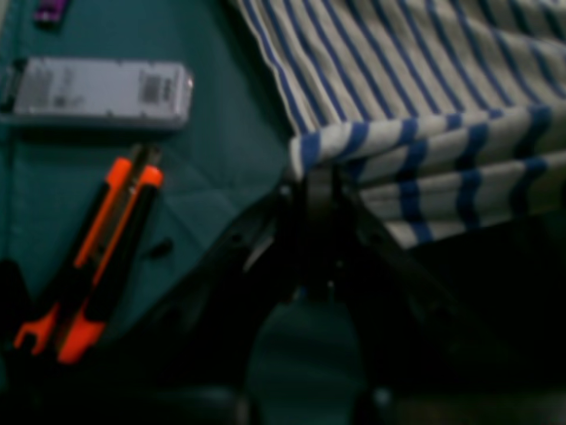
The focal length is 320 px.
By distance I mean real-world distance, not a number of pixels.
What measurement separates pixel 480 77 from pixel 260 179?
166 millimetres

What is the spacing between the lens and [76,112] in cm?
23.0

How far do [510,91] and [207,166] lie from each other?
8.40 inches

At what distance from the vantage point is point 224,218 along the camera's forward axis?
22.3 centimetres

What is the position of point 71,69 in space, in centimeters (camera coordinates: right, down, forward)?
(-14.9, -10.1, 24.1)

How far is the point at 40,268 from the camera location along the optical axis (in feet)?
0.733

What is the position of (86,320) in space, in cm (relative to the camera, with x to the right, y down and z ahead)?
(-11.3, 6.3, 19.6)

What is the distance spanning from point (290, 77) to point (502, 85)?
5.76 inches

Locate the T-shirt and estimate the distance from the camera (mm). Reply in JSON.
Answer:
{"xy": [461, 89], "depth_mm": 205}

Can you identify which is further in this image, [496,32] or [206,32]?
[206,32]

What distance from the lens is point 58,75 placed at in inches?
9.44

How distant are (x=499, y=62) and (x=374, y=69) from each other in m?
0.087

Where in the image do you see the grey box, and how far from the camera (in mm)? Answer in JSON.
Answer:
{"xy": [101, 91], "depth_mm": 234}

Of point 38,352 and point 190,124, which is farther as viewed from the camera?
point 190,124

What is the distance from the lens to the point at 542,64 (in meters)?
0.201

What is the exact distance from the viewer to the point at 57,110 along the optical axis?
0.759ft

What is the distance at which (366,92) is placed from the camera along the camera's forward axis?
0.212 metres

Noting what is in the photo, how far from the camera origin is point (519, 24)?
215mm
